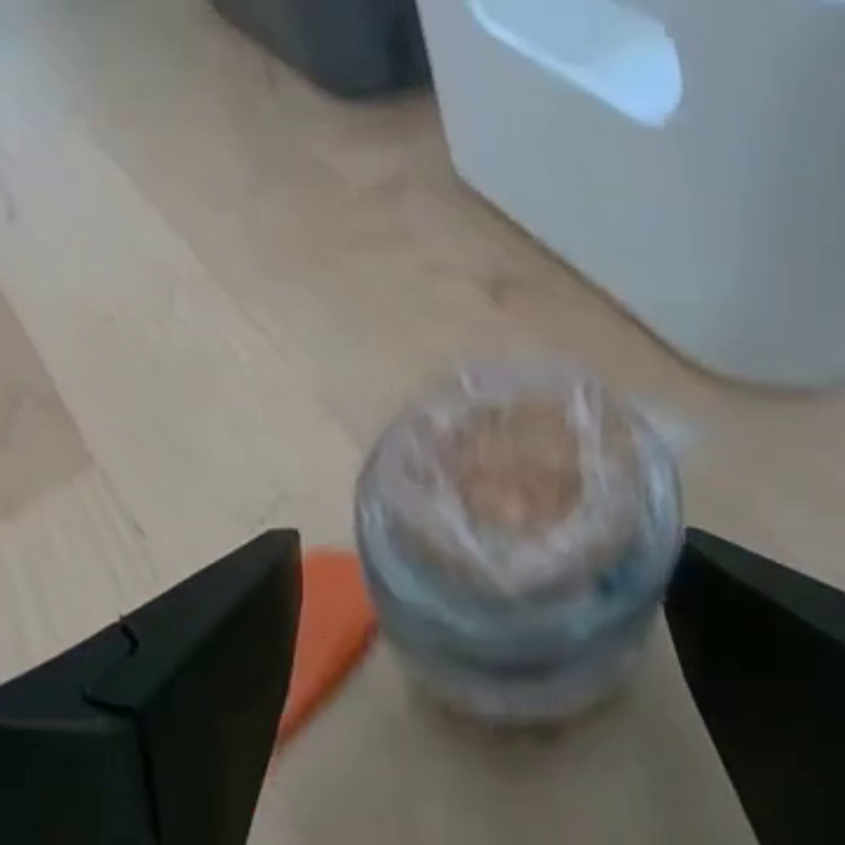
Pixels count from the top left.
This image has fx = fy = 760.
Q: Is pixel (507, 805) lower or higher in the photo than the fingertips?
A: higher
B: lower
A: B
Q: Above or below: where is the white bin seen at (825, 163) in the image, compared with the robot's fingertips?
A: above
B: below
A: A
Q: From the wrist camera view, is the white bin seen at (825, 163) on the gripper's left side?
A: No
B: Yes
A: A
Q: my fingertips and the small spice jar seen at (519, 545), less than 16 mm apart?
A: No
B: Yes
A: A
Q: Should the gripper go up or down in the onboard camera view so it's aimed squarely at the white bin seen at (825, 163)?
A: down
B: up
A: B
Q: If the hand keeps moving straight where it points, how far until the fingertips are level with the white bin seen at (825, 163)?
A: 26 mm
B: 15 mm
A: B
